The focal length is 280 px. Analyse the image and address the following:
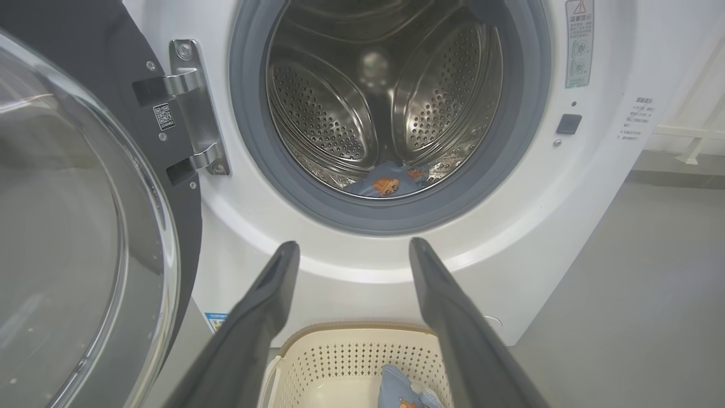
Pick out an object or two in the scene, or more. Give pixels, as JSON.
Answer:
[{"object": "washing machine door", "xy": [73, 215]}]

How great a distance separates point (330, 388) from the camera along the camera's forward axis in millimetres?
492

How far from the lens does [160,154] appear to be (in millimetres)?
243

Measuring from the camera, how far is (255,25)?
25.2 cm

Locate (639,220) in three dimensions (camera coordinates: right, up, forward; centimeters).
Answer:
(96.0, -8.0, 90.9)

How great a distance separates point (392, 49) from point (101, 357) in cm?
63.0

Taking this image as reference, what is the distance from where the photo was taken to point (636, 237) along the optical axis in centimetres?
84.8

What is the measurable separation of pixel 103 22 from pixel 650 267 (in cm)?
118.4

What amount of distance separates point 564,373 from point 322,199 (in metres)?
0.574

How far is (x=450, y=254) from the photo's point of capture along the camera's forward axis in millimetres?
416

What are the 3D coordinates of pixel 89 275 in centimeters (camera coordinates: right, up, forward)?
(-22.1, -6.4, 21.9)

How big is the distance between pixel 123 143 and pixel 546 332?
2.486ft

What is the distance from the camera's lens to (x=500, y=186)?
0.360 m

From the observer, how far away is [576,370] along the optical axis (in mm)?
518

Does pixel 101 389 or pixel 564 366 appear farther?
pixel 564 366

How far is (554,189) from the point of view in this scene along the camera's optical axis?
350 mm

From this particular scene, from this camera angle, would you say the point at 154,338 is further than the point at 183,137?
No

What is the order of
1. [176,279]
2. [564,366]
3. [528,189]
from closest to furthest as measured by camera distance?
[176,279], [528,189], [564,366]
